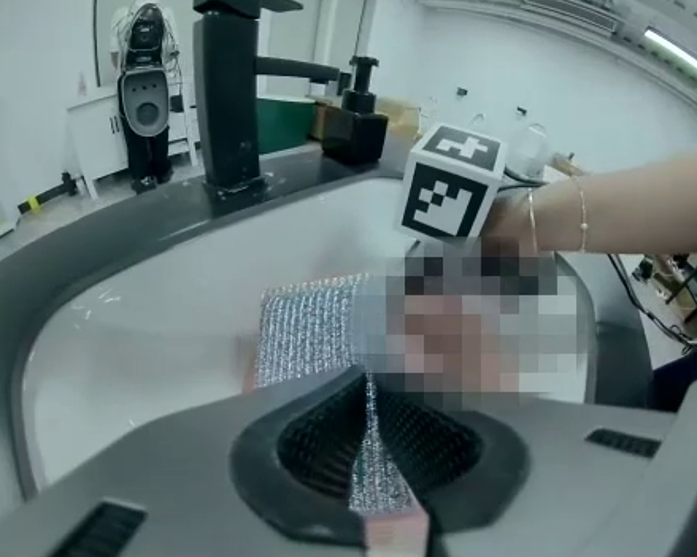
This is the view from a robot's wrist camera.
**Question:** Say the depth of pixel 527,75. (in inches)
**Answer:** 90in

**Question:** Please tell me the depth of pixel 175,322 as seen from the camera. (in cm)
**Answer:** 18cm

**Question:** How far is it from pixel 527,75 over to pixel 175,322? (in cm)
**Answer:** 468cm

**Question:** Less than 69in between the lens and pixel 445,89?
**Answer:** no

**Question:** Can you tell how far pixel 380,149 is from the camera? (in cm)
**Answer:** 31cm

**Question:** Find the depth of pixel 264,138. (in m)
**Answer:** 2.16m

